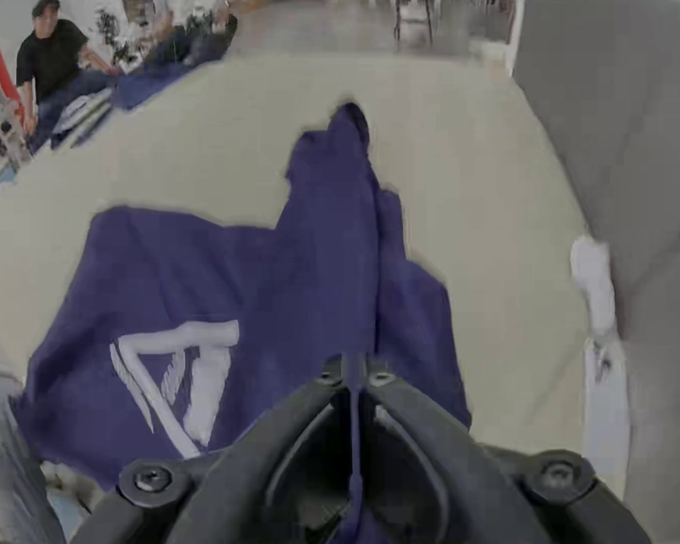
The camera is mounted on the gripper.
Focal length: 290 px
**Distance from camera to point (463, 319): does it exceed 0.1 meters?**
Yes

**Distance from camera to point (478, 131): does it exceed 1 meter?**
No

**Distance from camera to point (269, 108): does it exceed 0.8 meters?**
No

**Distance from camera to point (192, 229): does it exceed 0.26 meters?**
Yes

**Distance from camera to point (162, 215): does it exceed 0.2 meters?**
Yes

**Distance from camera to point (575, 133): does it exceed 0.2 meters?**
Yes

